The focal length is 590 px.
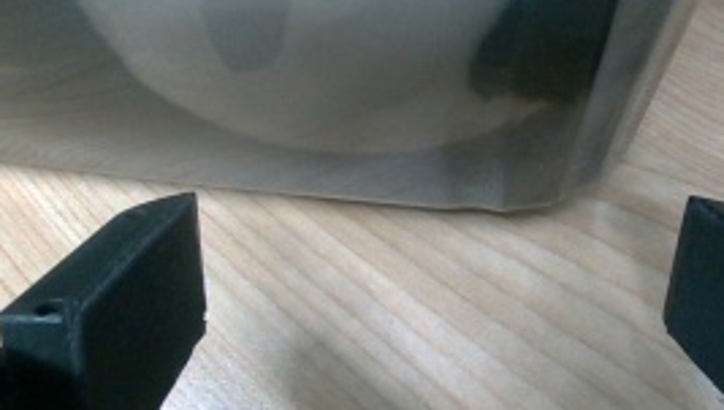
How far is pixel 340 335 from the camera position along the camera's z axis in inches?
4.67

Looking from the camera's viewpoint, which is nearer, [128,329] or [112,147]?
[128,329]

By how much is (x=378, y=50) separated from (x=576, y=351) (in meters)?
0.068

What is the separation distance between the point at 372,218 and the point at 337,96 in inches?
1.95

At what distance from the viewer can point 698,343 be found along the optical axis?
0.083 meters

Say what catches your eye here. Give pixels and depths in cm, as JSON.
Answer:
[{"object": "box wall", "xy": [345, 39], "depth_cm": 7.5}]

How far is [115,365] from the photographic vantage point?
0.068 m

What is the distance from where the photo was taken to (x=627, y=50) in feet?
0.228

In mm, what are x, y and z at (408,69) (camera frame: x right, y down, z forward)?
(6, -18, 77)

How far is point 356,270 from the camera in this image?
0.411ft

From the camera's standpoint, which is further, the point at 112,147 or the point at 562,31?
the point at 112,147

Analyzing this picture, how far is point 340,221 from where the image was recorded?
13.2cm

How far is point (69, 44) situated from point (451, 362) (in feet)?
0.277

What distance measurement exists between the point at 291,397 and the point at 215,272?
0.034 meters

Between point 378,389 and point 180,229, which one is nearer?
point 180,229

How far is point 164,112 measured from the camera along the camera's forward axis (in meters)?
0.099

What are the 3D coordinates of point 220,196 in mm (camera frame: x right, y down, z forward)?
(-33, -2, 141)

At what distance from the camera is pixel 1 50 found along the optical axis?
0.093 m
